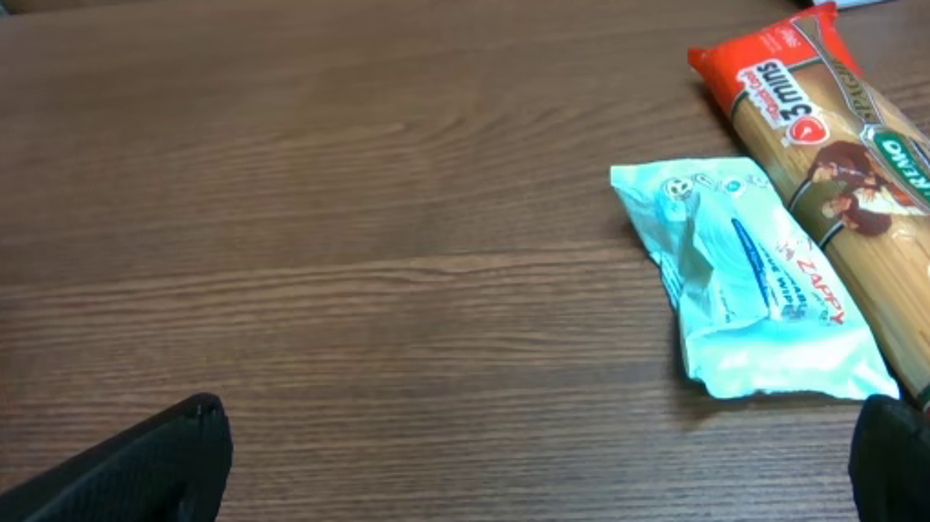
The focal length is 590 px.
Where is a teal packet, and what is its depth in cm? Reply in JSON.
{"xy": [775, 333], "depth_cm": 23.4}
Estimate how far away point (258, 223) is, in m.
0.34
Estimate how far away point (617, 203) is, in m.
0.33
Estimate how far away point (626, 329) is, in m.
0.27
